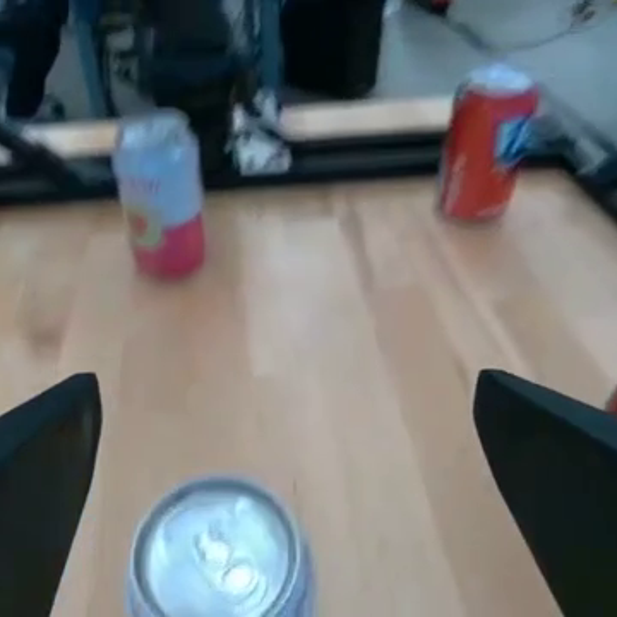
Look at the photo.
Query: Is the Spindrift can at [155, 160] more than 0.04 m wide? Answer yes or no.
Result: Yes.
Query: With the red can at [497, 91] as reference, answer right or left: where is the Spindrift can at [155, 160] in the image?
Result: left
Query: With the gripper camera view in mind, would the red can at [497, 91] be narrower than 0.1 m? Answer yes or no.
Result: Yes.
